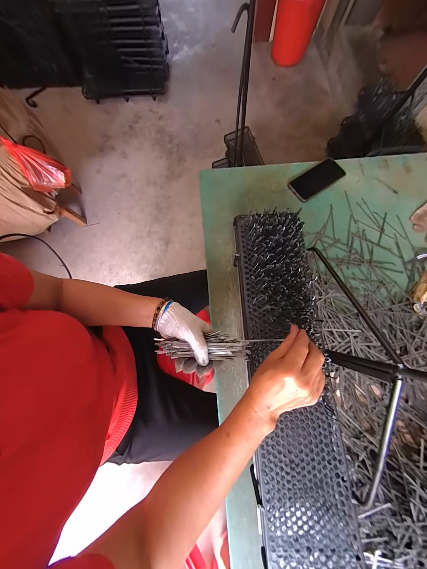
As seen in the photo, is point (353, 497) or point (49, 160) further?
point (49, 160)

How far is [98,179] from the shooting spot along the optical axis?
129.9 centimetres

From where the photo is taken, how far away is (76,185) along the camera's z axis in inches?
50.13

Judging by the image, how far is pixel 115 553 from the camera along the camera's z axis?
198 mm

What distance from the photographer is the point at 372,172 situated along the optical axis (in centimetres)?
54.3

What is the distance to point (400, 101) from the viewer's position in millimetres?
817

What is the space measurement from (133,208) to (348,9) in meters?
2.13

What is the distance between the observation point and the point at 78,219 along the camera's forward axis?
1.18 metres

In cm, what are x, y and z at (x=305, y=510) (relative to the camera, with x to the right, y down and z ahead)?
(14.5, 35.5, 28.4)

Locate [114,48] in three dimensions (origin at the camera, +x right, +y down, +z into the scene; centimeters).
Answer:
(-75.3, -179.1, 137.4)

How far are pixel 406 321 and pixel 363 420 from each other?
9.88 inches

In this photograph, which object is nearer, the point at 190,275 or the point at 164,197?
the point at 190,275

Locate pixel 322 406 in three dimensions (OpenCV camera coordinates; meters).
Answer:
(0.188, 0.211, 0.313)

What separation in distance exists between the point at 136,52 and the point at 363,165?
6.296ft

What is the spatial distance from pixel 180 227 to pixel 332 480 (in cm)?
121.2

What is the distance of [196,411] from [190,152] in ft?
5.28

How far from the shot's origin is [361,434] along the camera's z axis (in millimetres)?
371

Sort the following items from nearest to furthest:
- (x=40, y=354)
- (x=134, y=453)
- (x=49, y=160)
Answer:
(x=40, y=354)
(x=134, y=453)
(x=49, y=160)

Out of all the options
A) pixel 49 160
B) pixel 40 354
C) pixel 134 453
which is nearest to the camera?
pixel 40 354

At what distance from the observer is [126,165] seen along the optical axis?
4.376ft

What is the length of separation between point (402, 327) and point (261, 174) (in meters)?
0.53

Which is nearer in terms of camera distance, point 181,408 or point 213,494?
point 213,494

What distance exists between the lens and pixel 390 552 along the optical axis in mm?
319
